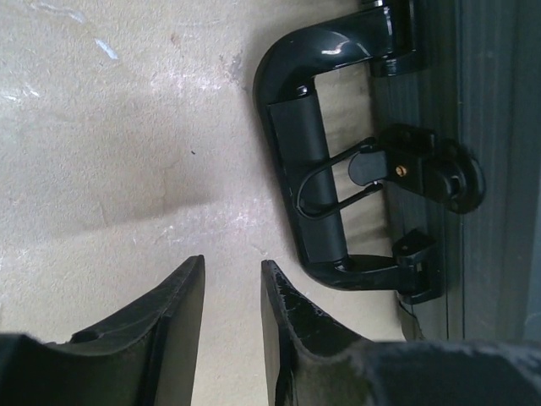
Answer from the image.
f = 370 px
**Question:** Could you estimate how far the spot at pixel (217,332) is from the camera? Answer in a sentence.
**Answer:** The spot at pixel (217,332) is at a depth of 20.9 cm.

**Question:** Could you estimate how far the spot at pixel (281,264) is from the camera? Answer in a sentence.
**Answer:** The spot at pixel (281,264) is at a depth of 20.9 cm.

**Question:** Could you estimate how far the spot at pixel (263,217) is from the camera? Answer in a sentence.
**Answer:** The spot at pixel (263,217) is at a depth of 19.3 cm.

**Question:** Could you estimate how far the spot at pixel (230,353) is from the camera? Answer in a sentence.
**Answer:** The spot at pixel (230,353) is at a depth of 21.8 cm.

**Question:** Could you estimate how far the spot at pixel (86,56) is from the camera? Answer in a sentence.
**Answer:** The spot at pixel (86,56) is at a depth of 13.6 cm.

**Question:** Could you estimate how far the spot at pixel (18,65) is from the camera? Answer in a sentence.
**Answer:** The spot at pixel (18,65) is at a depth of 12.8 cm.

